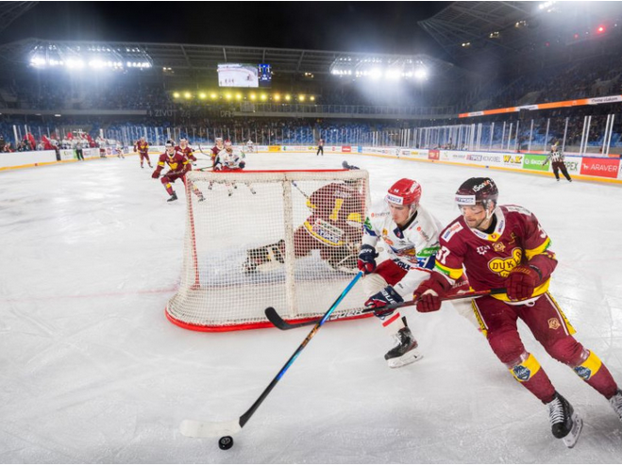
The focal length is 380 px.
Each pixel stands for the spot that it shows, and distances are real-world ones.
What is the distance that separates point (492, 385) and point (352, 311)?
110 centimetres

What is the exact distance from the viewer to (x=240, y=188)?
24.2 feet

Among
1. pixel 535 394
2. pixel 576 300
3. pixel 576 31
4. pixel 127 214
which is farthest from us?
pixel 576 31

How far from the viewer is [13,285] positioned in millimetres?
4002

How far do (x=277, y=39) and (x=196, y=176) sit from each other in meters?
30.3

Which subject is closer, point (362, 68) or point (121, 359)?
point (121, 359)

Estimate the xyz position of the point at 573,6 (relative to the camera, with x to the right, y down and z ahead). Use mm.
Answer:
(15290, -13211, 21206)

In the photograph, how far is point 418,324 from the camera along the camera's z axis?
3058 mm

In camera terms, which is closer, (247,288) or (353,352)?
(353,352)

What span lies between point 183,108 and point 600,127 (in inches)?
1264

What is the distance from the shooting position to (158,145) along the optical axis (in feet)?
97.5

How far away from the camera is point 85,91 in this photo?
118ft

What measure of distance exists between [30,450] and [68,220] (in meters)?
5.94

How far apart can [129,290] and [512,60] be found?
3603 cm

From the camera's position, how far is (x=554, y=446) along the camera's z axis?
1.82 meters

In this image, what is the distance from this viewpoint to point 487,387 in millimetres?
2250

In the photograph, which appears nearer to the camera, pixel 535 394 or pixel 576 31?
pixel 535 394

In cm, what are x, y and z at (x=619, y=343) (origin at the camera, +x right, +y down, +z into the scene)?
(228, 82, 267)

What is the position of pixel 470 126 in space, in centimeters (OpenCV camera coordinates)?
(834, -554, 1930)

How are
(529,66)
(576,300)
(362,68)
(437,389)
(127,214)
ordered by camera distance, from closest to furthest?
1. (437,389)
2. (576,300)
3. (127,214)
4. (529,66)
5. (362,68)

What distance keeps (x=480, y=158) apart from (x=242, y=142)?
22.5 metres

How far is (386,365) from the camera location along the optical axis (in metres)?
2.51

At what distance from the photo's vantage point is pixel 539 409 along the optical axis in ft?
6.73
